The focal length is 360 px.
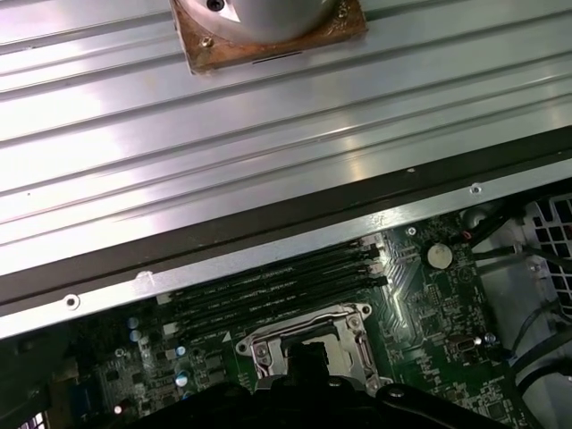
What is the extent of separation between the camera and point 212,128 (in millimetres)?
299

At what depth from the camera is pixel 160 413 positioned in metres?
0.10

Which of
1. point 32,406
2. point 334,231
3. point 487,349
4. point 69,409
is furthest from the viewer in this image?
point 487,349

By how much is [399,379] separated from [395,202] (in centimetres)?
19.4

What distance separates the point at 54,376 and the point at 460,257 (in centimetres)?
29.7

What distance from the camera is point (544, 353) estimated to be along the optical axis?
22.5 centimetres

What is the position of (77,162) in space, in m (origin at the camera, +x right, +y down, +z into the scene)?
(-0.170, -0.047, 0.287)

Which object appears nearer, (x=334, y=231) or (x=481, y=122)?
(x=334, y=231)

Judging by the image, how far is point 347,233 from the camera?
11.9cm

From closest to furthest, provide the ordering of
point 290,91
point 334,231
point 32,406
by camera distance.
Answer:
point 334,231 < point 32,406 < point 290,91

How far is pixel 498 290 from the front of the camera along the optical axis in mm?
293

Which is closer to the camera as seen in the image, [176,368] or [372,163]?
[176,368]

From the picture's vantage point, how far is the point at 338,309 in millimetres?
262

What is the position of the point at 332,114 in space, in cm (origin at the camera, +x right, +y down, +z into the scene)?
(4.2, -9.1, 30.9)

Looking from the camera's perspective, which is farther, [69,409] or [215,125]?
[215,125]

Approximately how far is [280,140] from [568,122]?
26.9 centimetres

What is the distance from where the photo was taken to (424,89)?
31.9cm

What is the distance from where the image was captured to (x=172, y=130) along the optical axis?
0.30 meters

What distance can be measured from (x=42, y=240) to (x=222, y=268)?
23.9cm

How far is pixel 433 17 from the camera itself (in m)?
0.33

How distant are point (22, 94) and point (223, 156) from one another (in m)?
0.17

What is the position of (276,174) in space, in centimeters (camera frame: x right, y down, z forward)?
(-0.7, -3.8, 30.0)

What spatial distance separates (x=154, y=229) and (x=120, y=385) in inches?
4.58
